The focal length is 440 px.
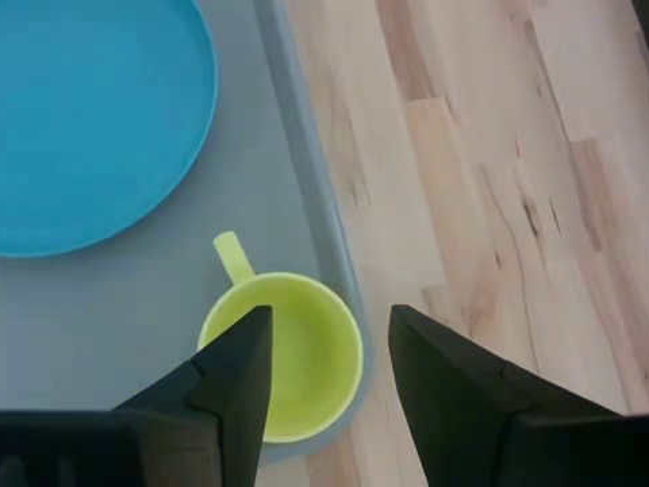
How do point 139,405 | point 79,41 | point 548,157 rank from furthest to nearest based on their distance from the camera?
point 548,157 > point 79,41 > point 139,405

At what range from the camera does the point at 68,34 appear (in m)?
0.326

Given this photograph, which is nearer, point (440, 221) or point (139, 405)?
point (139, 405)

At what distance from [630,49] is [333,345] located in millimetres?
374

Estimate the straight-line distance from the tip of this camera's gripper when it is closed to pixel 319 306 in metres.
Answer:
0.147

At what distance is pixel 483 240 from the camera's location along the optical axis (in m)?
0.355

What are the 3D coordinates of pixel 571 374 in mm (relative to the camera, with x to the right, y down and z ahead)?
(187, 99, 347)

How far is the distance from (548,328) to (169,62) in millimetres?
355

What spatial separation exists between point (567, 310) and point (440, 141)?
0.165m

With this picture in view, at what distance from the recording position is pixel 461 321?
342 mm

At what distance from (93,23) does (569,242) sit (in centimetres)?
41.5

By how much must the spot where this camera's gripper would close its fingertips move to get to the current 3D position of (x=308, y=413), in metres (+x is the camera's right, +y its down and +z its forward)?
(-0.011, 0.079, 0.144)

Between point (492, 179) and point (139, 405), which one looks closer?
point (139, 405)

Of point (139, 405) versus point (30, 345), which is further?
point (30, 345)

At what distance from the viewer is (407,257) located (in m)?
0.344

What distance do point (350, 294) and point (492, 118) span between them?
19.2 centimetres

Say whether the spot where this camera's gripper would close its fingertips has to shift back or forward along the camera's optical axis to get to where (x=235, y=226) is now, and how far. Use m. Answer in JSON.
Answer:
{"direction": "forward", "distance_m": 0.216}

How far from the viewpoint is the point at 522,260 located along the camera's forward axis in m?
0.357

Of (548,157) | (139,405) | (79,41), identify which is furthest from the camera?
(548,157)

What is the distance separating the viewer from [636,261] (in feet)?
1.216

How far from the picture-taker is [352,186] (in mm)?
348

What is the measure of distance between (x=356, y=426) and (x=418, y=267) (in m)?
0.127

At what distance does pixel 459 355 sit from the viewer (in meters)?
0.080

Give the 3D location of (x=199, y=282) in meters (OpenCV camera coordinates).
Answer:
(-0.092, 0.028, 0.315)

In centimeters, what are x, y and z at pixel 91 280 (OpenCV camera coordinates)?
(-16.8, 2.7, 30.3)

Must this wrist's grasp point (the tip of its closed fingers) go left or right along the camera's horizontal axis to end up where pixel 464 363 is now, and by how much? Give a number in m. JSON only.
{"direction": "right", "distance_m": 0.022}

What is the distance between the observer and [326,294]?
0.235 m
